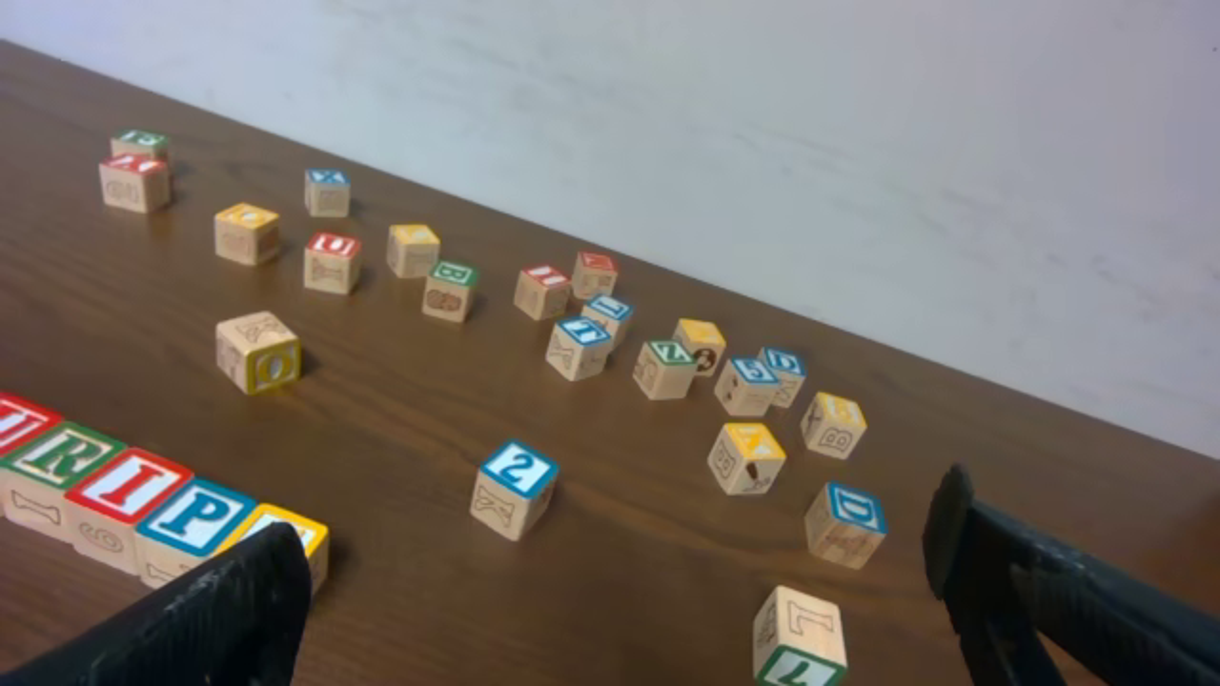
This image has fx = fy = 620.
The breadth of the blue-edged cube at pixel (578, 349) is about 0.04 m.
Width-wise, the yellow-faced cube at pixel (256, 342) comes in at 0.04 m.
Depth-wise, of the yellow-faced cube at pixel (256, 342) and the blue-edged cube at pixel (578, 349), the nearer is the yellow-faced cube.
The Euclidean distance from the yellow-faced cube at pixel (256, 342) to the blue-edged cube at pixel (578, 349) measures 0.19 m.
